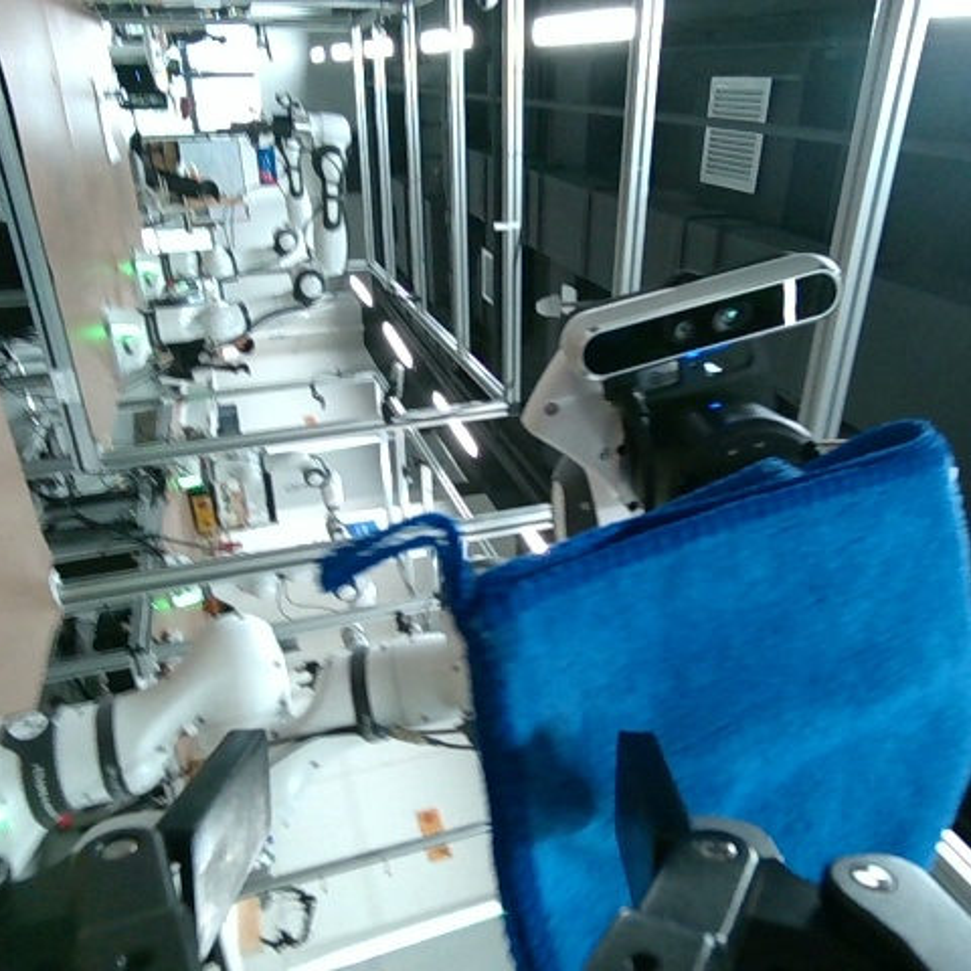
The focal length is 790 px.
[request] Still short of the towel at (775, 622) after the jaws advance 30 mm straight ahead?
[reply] No
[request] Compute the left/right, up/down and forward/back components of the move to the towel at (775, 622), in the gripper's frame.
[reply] Right: 0.074 m, up: 0.033 m, forward: 0.013 m
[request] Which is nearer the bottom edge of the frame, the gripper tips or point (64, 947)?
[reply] Point (64, 947)
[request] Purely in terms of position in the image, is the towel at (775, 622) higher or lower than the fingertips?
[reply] Higher
